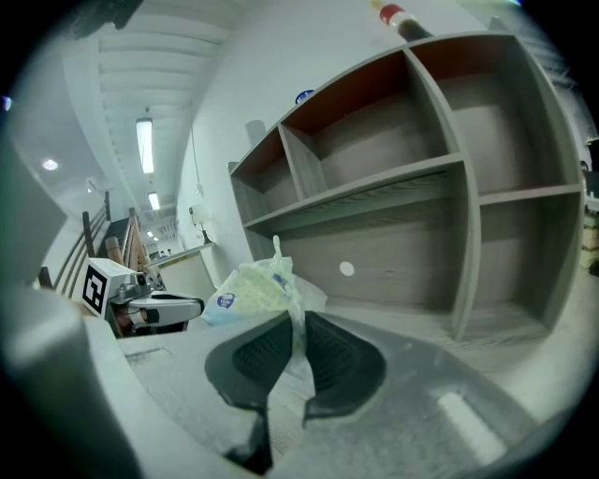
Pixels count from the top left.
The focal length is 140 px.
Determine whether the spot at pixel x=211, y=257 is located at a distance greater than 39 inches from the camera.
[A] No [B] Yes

B

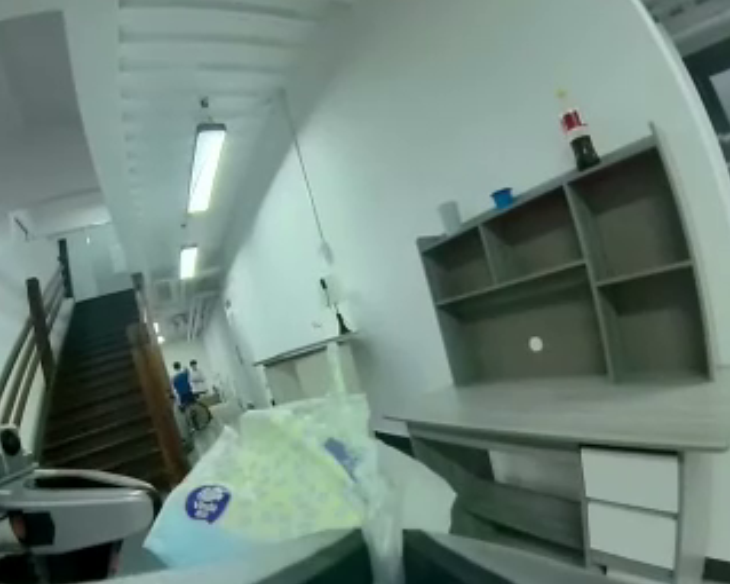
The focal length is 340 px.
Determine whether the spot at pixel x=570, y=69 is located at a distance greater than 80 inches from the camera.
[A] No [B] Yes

A

